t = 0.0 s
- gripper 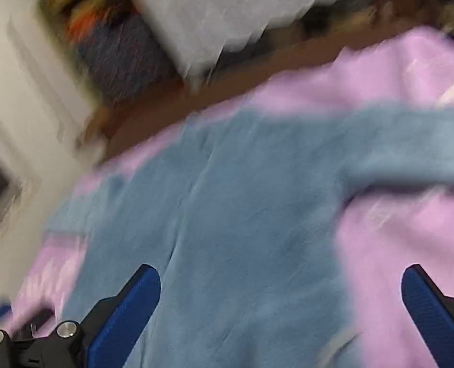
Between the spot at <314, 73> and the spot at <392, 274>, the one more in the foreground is the spot at <392, 274>.
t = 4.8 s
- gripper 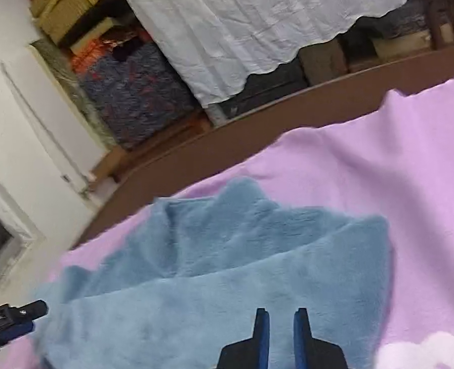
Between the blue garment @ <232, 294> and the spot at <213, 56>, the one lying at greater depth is the spot at <213, 56>.
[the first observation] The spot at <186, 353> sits 191 mm from the camera.
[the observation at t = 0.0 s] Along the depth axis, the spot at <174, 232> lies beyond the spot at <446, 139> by 96 mm.
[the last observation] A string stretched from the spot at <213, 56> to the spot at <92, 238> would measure 793 mm.
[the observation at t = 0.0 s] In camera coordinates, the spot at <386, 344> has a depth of 138 mm.
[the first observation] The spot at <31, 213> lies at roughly 1183 mm from the camera.
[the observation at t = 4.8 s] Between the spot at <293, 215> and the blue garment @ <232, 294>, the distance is 86 mm.
